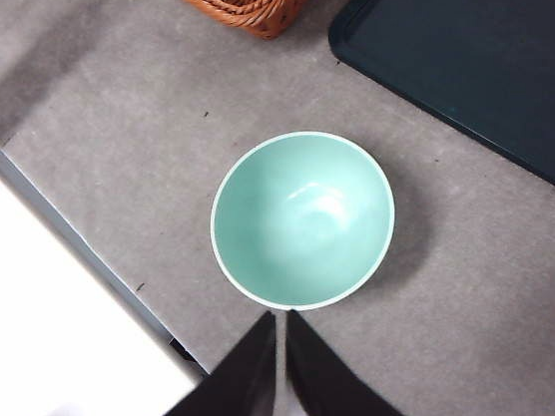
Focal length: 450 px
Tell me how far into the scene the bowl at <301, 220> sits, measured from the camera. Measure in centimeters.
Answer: 34.3 cm
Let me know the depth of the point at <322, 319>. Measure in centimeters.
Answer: 31.9 cm
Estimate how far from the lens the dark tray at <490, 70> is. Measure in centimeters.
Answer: 33.9 cm
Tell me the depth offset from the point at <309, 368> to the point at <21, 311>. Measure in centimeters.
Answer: 29.6 cm
